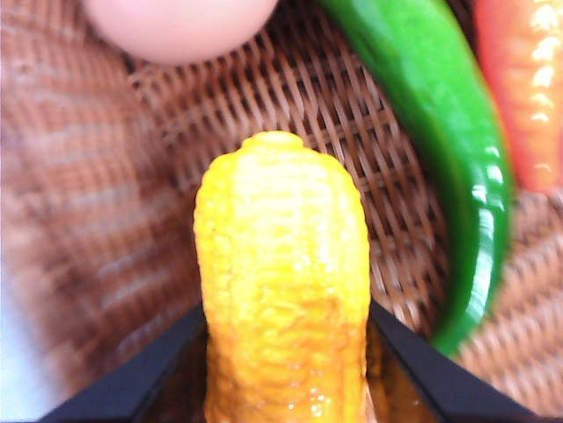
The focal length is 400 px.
[INFO] lens-to-surface at <348, 261> distance (cm): 9
[INFO] Distance (the surface at <160, 181>, the green pepper @ <440, 150>) (cm): 10
[INFO] lens-to-surface at <325, 246> distance (cm): 9
[INFO] est. distance the surface at <459, 252> to the glossy orange-yellow ribbed corn @ <281, 292> (cm): 8
